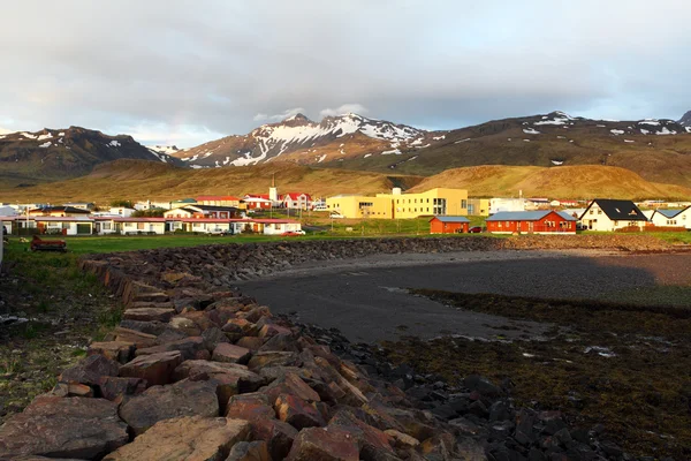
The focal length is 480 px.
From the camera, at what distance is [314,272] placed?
41.9m

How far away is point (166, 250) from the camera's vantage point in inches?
1469

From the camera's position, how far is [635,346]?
18.6 m

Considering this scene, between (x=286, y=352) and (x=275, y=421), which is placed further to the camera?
(x=286, y=352)

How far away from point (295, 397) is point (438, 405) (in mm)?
5753

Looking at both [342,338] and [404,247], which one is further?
[404,247]

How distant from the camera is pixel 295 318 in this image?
895 inches

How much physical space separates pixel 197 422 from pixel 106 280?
50.9 ft

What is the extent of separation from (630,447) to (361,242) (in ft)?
172

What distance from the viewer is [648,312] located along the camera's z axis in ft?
81.2

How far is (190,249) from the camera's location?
40656 mm

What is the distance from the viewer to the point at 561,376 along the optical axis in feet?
47.4

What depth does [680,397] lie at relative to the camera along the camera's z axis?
1293cm

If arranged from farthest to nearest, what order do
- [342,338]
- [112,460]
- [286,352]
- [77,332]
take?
1. [342,338]
2. [77,332]
3. [286,352]
4. [112,460]

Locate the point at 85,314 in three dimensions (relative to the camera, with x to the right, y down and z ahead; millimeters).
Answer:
(-7431, 2389, 13602)

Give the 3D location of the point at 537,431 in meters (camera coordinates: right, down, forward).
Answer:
(3.99, 4.18, 9.88)

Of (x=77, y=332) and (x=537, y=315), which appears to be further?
(x=537, y=315)

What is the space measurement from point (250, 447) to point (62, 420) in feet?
7.10

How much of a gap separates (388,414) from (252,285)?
2735 cm

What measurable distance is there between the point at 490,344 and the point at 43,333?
48.7 feet

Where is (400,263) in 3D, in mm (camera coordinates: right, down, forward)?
(5923, 3554, 51469)

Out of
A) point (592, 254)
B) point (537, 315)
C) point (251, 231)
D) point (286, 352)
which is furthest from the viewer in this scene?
point (251, 231)

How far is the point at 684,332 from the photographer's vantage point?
2086cm
